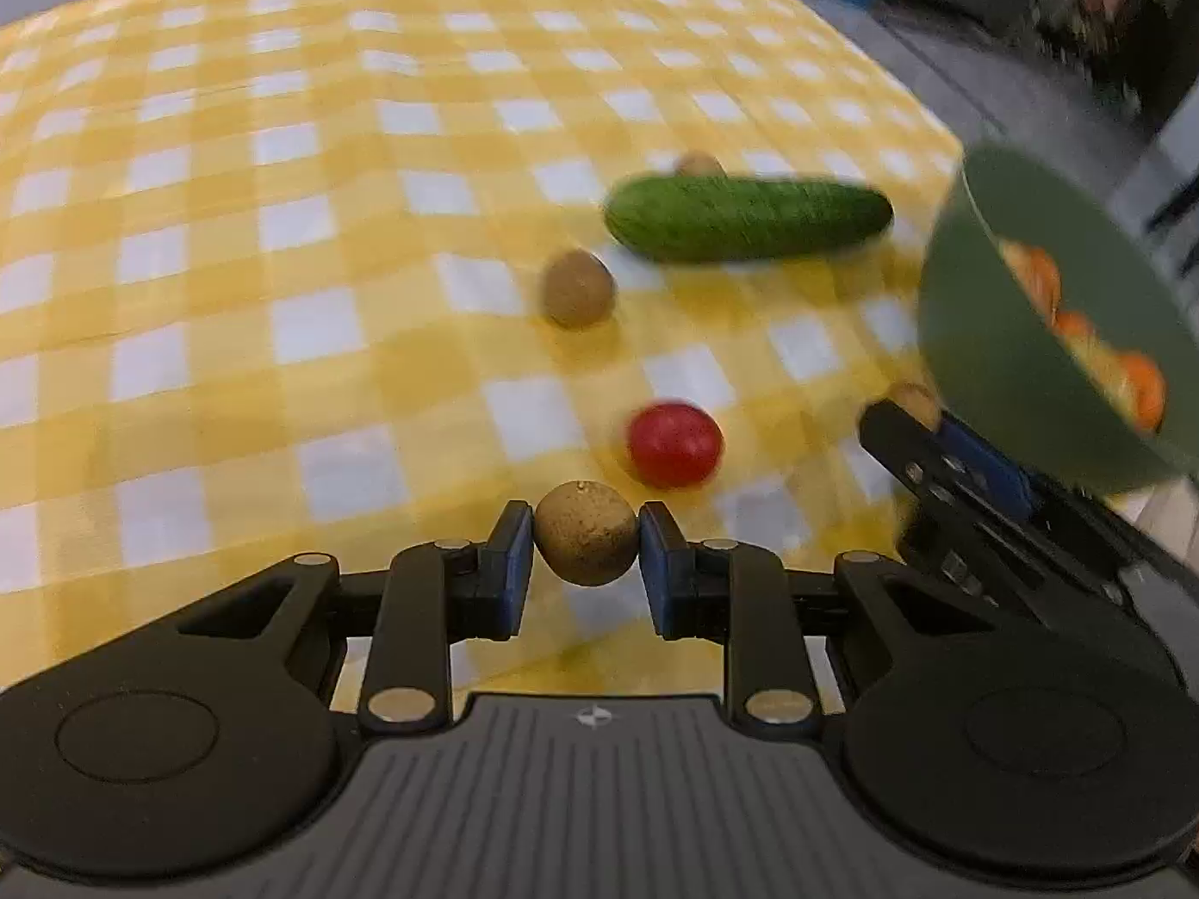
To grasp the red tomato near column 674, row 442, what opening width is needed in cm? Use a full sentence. From the image, the width of the red tomato near column 674, row 442 is estimated at 3.1 centimetres.
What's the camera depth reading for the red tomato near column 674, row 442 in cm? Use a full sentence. The red tomato near column 674, row 442 has a depth from the camera of 19.4 centimetres.
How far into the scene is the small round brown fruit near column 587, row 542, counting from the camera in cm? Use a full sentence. The z-distance from the camera to the small round brown fruit near column 587, row 542 is 13.0 centimetres.
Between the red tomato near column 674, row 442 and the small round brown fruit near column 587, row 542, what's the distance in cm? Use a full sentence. The red tomato near column 674, row 442 and the small round brown fruit near column 587, row 542 sit about 7.1 centimetres from each other.
